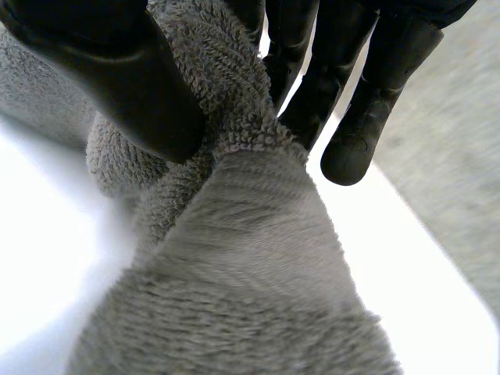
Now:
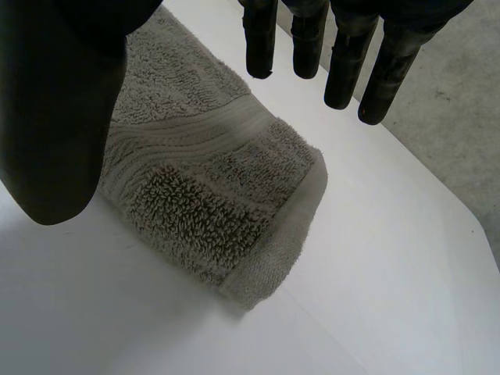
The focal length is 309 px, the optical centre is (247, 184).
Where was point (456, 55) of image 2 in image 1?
[492, 177]
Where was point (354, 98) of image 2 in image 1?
[395, 192]
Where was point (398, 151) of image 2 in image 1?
[427, 250]
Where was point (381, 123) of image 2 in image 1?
[417, 219]
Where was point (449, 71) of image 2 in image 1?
[485, 189]
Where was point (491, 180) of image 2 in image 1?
out of view
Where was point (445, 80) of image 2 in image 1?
[480, 196]
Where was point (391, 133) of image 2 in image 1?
[425, 230]
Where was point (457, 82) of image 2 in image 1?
[491, 200]
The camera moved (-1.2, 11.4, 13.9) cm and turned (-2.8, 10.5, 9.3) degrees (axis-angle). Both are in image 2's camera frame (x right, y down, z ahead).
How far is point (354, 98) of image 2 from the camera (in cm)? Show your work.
Match in image 1: (395, 192)
Lens distortion: small
Without the rotation = (395, 192) rotated by (2.8, -10.5, -9.3) degrees = (329, 159)
Parallax in y = 159 - 98 = 61 px
Pixels from centre = 159 - 184 = -25 px
Depth = (focal length * move down - pixels from centre * move ahead) / parallax = (309 * 11.4 - (-25) * 13.9) / 61 = (3522.6 - (-347.5)) / 61 = 3870.1 / 61 = 63.4 cm
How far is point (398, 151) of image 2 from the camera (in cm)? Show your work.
Match in image 1: (427, 250)
Lens distortion: small
Without the rotation = (427, 250) rotated by (2.8, -10.5, -9.3) degrees = (363, 207)
Parallax in y = 207 - 151 = 56 px
Pixels from centre = 207 - 184 = 23 px
Depth = (focal length * move down - pixels from centre * move ahead) / parallax = (309 * 11.4 - 23 * 13.9) / 56 = (3522.6 - 319.7) / 56 = 3202.9 / 56 = 57.2 cm
